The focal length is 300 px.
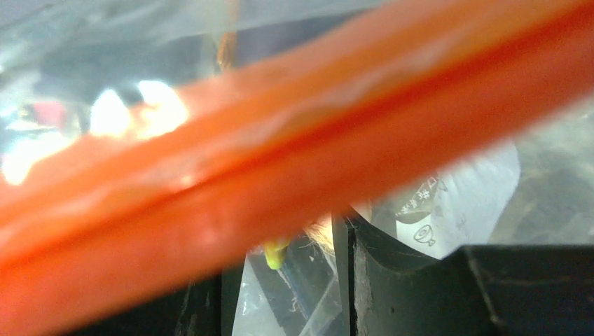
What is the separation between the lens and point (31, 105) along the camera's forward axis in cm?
20.3

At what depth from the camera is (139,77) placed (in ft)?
0.67

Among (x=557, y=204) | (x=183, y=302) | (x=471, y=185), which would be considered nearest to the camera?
(x=183, y=302)

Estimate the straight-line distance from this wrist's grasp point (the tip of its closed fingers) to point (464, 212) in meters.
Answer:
0.10

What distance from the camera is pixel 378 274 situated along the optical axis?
0.05 meters

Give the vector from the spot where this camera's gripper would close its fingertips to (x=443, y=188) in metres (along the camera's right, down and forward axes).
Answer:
(0.091, -0.005, 0.034)

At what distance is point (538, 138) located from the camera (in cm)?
14.7

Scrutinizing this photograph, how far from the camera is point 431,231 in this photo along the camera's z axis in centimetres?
19.4

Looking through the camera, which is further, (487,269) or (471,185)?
(471,185)

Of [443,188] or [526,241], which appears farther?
[443,188]

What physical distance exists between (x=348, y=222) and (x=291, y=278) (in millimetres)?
212

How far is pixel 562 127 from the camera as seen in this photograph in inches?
5.52

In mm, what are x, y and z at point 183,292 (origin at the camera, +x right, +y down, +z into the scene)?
(-26, 28, 66)

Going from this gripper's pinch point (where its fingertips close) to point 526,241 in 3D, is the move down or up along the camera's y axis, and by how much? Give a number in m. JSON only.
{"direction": "down", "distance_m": 0.021}

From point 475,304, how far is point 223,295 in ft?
0.26

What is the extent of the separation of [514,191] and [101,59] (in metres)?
0.26

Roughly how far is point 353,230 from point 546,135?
0.12m

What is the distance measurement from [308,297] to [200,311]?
0.761ft

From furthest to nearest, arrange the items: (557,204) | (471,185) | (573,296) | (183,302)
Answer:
(471,185) → (557,204) → (183,302) → (573,296)

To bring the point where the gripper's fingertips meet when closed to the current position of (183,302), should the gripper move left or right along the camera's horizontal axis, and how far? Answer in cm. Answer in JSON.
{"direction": "left", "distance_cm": 1.9}

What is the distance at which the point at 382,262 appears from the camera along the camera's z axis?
0.07m

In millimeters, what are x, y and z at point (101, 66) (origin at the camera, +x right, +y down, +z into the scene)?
(-135, -67, 202)

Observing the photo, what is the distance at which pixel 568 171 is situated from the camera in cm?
14.1

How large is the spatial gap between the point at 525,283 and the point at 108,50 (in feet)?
0.81

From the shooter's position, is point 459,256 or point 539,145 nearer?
point 459,256

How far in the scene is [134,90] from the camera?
20.4 centimetres

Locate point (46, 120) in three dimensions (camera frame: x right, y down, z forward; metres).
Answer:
(-0.173, -0.032, 0.203)
